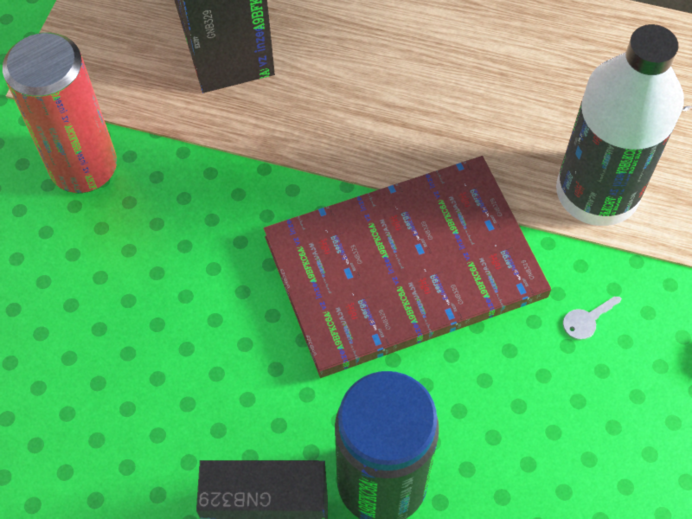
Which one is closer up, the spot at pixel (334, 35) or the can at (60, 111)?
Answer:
The can at (60, 111).
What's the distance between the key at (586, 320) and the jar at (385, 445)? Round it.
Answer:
Around 9 inches.
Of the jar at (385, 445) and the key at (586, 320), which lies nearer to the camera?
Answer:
The jar.
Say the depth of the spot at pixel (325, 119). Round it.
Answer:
Around 34 inches.
